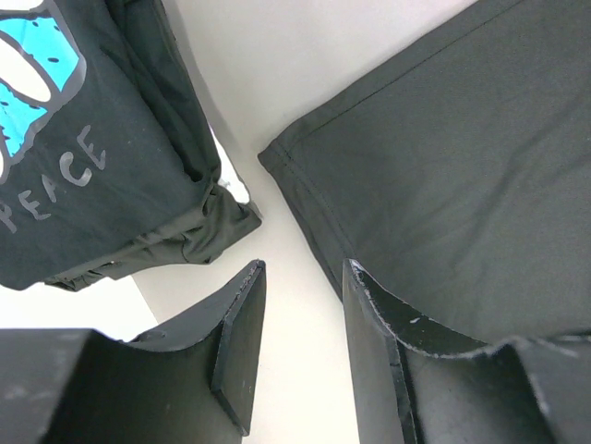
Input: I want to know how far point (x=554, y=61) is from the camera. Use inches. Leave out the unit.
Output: 7.9
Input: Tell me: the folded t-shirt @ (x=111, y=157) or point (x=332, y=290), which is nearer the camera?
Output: folded t-shirt @ (x=111, y=157)
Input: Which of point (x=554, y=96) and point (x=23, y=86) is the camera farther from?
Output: point (x=23, y=86)
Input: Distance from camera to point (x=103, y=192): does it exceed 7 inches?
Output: yes
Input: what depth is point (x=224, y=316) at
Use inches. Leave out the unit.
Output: 3.5
